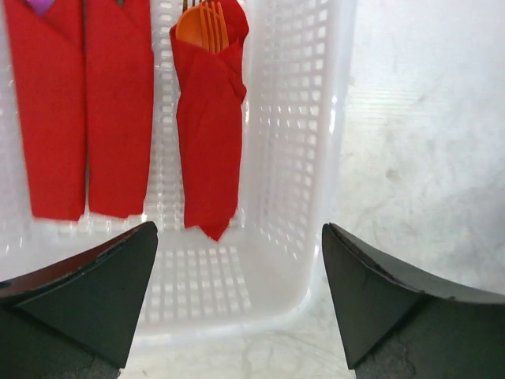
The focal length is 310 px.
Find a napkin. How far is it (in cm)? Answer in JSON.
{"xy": [213, 88], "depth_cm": 24.8}
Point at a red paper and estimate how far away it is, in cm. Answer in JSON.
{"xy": [46, 43], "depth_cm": 22.2}
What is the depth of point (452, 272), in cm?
41.8
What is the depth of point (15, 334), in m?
0.061
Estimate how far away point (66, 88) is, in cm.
23.3
